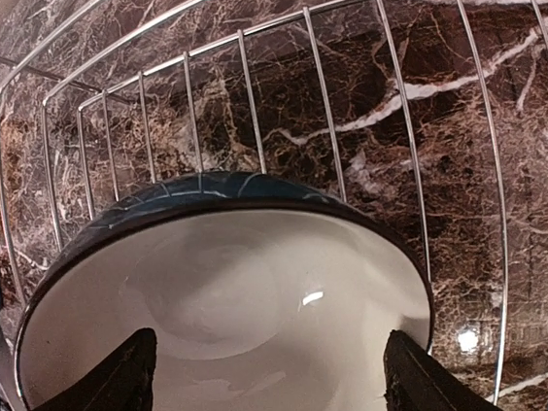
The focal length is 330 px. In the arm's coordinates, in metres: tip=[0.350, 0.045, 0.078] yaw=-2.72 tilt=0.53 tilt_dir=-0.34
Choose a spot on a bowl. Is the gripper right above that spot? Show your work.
Bowl: pixel (273, 292)
Where the gripper would land: (302, 311)
Gap right in the image ≈ -0.009 m
Gap up in the image ≈ 0.009 m
Image right, in the arm's axes = (cos(yaw), sin(yaw)) = (cos(-2.72), sin(-2.72)) = (-0.912, -0.409)
Image up, in the arm's axes = (-sin(yaw), cos(yaw)) = (0.409, -0.912)
Move = gap right * image right + gap up * image up = -0.009 * (-0.912, -0.409) + 0.009 * (0.409, -0.912) = (0.012, -0.005) m
Goal = tip + move = (0.350, 0.045) + (0.012, -0.005) = (0.362, 0.040) m
Distance to move = sqrt(0.012^2 + (-0.005)^2) = 0.013 m
Lined up (within 0.02 m)? 0.013 < 0.02, so yes
